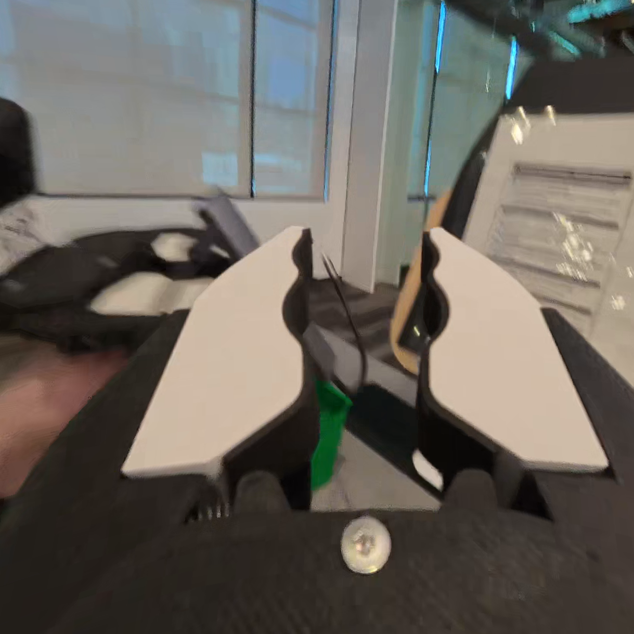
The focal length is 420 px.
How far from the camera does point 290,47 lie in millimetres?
3041

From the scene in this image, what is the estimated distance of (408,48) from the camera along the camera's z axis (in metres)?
3.195

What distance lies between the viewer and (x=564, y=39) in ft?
13.494

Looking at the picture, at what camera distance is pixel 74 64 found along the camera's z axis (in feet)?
7.820

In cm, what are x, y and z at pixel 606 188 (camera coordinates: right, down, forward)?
(27.7, -12.4, 35.2)

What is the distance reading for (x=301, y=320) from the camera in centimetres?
10.9

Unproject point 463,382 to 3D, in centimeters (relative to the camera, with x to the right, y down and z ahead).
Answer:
(2.7, 1.1, 7.6)

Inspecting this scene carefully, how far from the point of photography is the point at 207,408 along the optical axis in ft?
0.254

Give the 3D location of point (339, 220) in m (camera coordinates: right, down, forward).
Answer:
(0.230, -0.930, 3.791)

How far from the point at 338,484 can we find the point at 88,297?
380 mm

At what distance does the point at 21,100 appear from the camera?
7.617 ft

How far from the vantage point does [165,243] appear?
0.254 meters

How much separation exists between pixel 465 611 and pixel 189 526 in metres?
0.034

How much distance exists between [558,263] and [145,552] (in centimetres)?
42.4

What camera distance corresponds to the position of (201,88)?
9.167 ft

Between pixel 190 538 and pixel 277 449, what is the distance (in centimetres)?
2.0
